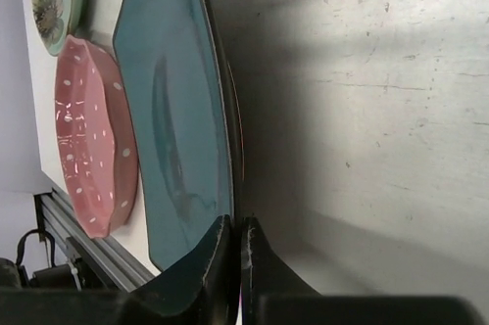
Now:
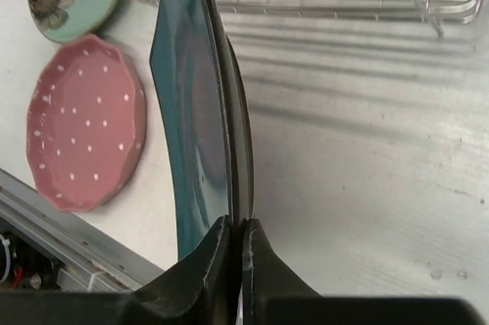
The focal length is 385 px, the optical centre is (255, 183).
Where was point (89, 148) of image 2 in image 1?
[101, 163]
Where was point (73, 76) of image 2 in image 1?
[78, 88]
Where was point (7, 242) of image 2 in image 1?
[75, 270]
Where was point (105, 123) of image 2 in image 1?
[104, 133]
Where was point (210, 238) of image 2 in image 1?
on the gripper
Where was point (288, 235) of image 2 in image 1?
[287, 251]
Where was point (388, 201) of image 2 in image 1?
[425, 174]
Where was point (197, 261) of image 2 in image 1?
on the gripper
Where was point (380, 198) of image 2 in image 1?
[409, 170]
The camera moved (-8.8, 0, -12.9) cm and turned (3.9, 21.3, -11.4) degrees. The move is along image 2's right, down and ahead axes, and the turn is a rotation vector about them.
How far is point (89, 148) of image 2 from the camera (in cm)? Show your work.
Same point in image 1: (101, 163)
Lens distortion: small
With the camera's turn undone = (101, 163) rotated by (-3.9, -21.3, 11.4) degrees = (-96, 133)
Parallax in x = -96 − 89 = -185 px
Pixels from centre = -96 − 255 = -351 px
Depth = (focal length × move right − pixels from centre × move ahead) ÷ parallax = (385 × (-8.8) − (-351) × (-12.9)) ÷ (-185) = (-3388 − 4527.9) ÷ (-185) = -7915.9 ÷ (-185) = 42.8 cm
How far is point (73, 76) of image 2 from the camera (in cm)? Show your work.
Same point in image 1: (78, 88)
Lens distortion: small
With the camera's turn undone = (78, 88) rotated by (-3.9, -21.3, 11.4) degrees = (-106, 34)
Parallax in x = -106 − 73 = -179 px
Pixels from centre = -106 − 255 = -361 px
Depth = (focal length × move right − pixels from centre × move ahead) ÷ parallax = (385 × (-8.8) − (-361) × (-12.9)) ÷ (-179) = (-3388 − 4656.9) ÷ (-179) = -8044.9 ÷ (-179) = 44.9 cm
